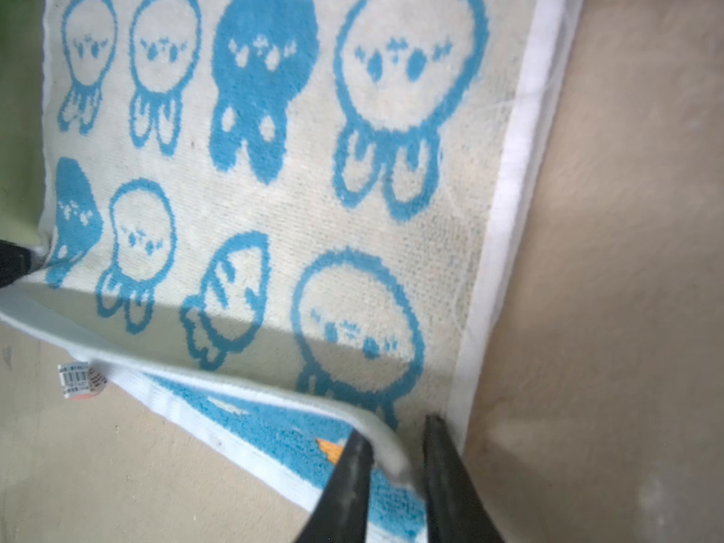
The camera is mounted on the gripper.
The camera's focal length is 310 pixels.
Vertically in the image, from the small label tag to the towel at pixel (295, 143): up or down?
[1] up
[2] down
1
Look at the towel at pixel (295, 143). Is the small label tag farther from the camera than that, or closer?
[1] closer
[2] farther
2
Someone wants to drag the towel at pixel (295, 143) to the small label tag. Do they drag it right or left in the picture?
[1] left
[2] right
1
